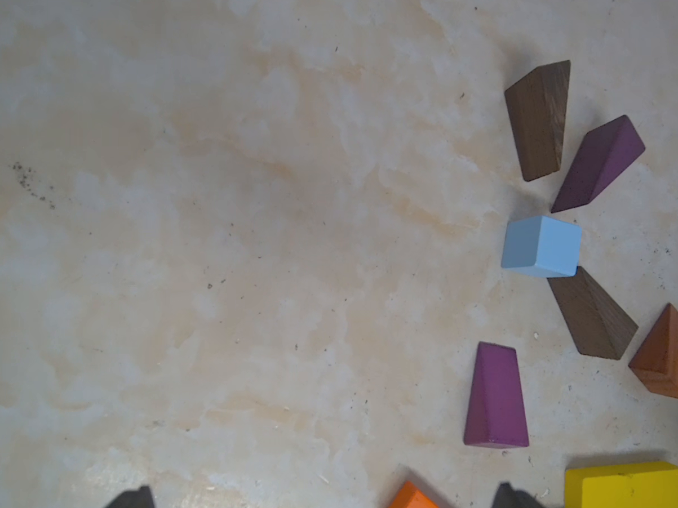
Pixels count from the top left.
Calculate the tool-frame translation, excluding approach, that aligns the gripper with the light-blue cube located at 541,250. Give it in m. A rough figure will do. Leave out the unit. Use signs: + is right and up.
+0.14, +0.00

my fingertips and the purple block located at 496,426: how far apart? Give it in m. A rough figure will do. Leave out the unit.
0.18

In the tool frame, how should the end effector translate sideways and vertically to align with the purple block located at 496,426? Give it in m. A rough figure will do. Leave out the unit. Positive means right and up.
+0.11, -0.09

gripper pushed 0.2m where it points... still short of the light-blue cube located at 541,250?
No

